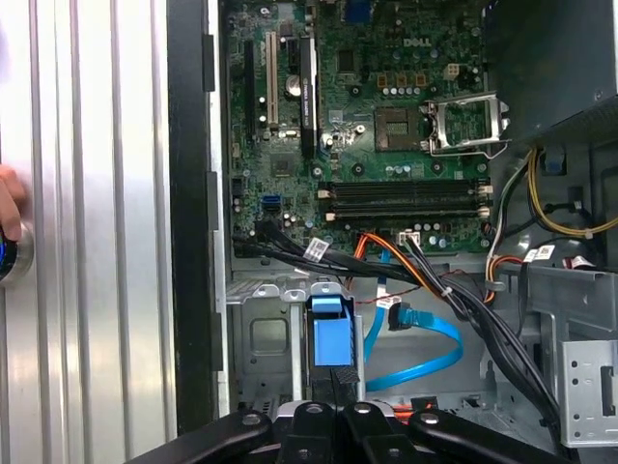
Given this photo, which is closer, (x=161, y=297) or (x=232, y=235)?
(x=232, y=235)

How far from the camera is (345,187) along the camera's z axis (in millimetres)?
354

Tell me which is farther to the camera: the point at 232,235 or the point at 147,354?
the point at 147,354

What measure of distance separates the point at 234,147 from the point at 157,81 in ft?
0.362

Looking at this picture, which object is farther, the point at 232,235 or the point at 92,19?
the point at 92,19

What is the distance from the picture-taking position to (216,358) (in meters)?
0.206

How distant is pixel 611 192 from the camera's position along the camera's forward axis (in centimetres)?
35.6

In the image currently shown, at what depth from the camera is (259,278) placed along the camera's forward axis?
1.195ft

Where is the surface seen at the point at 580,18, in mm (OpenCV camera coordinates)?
(182, -144, 252)

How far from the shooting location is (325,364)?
21.8 cm

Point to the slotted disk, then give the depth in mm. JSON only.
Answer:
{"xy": [330, 333], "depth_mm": 219}

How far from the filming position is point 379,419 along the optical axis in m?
0.111

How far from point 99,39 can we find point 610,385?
0.499 meters

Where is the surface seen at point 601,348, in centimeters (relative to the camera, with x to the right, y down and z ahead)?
(16.9, 6.4, 21.7)

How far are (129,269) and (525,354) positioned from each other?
350 mm

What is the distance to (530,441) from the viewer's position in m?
0.301

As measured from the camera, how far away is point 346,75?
1.196ft

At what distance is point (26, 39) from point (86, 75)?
0.069 metres
